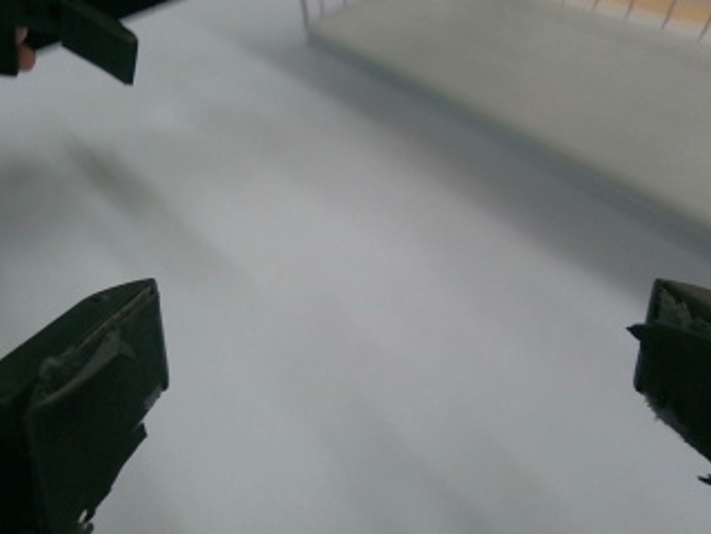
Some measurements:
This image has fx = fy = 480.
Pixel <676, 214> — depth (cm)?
21.9

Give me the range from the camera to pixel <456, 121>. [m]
0.300

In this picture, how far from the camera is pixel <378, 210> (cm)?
26.0

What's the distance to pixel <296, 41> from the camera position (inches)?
15.3

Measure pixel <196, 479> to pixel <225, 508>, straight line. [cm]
1.6

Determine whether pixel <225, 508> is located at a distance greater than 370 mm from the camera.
No

